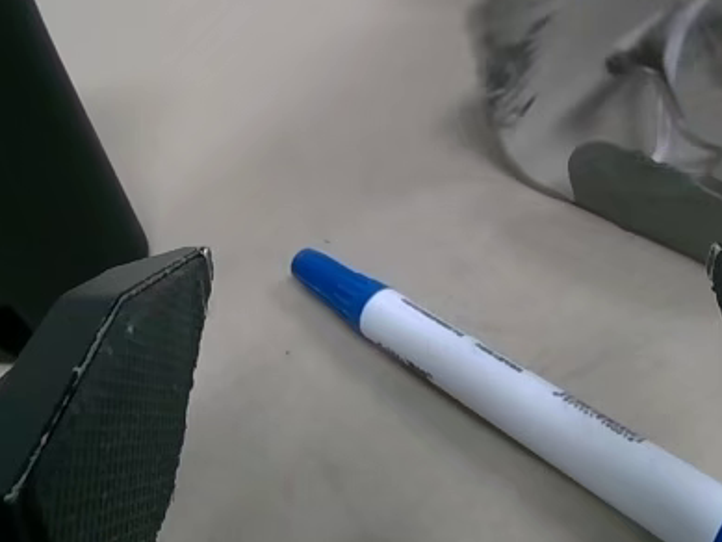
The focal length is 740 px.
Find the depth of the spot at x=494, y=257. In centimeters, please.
Approx. 18 centimeters.
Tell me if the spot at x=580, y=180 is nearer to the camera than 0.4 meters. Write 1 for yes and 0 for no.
1
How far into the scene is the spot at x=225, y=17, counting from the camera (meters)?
Approx. 0.32 meters.
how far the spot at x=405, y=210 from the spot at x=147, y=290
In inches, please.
Approx. 5 inches.
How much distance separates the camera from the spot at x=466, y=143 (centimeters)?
Approx. 21 centimeters.
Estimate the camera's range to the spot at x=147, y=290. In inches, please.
Approx. 3 inches.
